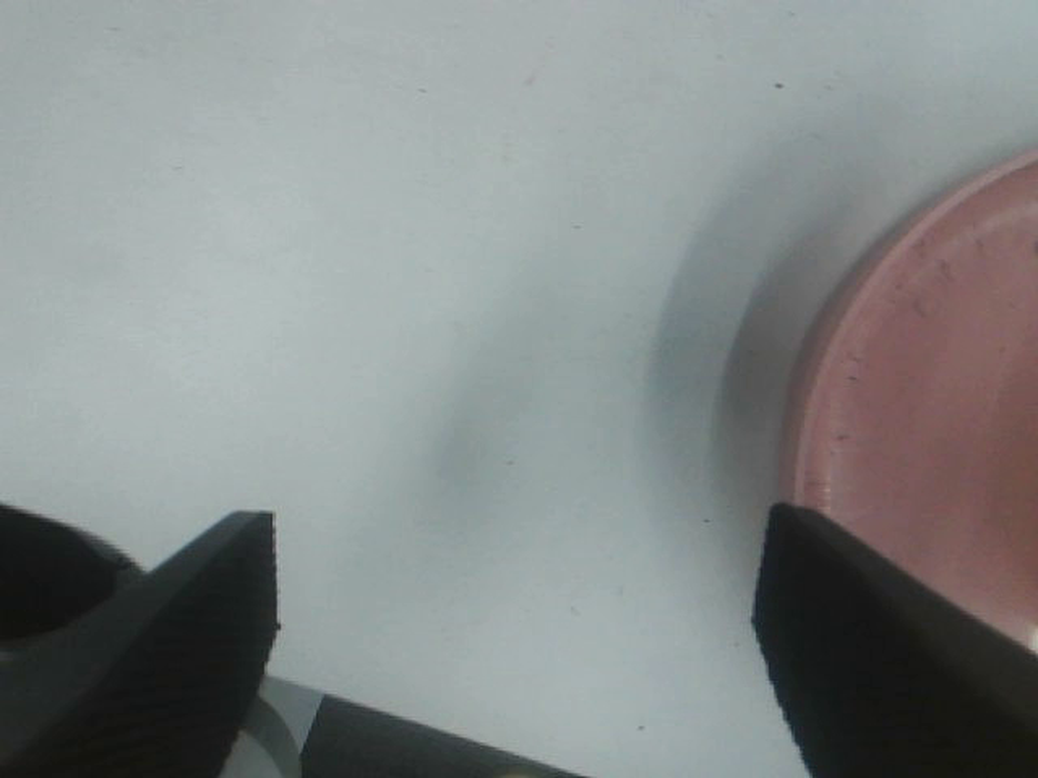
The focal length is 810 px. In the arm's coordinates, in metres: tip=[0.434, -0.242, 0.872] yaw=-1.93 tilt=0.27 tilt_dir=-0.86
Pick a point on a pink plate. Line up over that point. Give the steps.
Pink plate: pixel (925, 440)
Where the gripper would land: (456, 411)
Error right in the image ≈ 0.142 m
Error up in the image ≈ -0.009 m
Image right, in the arm's axes = (cos(yaw), sin(yaw)) = (cos(-1.93), sin(-1.93)) = (-0.352, -0.936)
Image up, in the arm's axes = (-sin(yaw), cos(yaw)) = (0.936, -0.352)
Move = error right * image right + error up * image up = 0.142 * (-0.352, -0.936) + (-0.009) * (0.936, -0.352) = (-0.058, -0.130) m
Target = tip + move = (0.434, -0.242) + (-0.058, -0.130) = (0.376, -0.372) m
Distance to move = sqrt((-0.058)^2 + (-0.130)^2) = 0.142 m
Lined up to begin with (within 0.02 m)? 0.142 >= 0.02, so no
